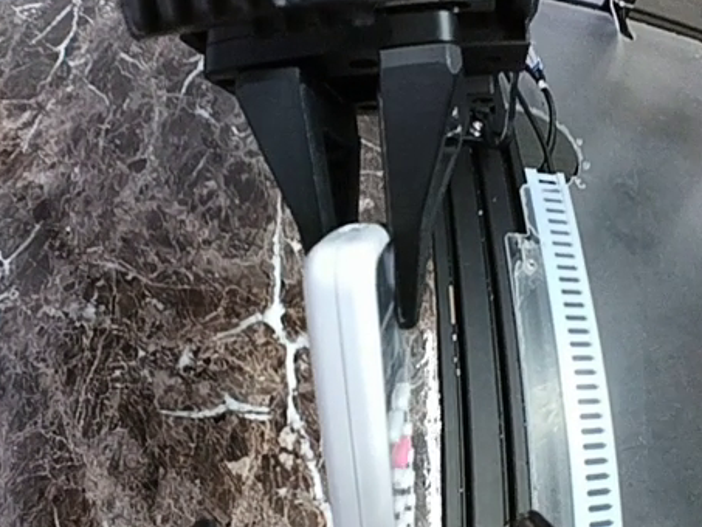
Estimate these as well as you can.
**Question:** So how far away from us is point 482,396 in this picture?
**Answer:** It's roughly 34.2 centimetres from the lens.

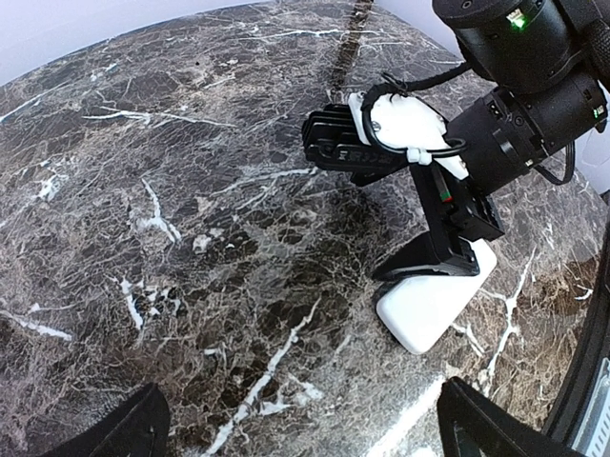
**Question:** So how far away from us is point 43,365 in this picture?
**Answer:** It's roughly 16.9 centimetres from the lens.

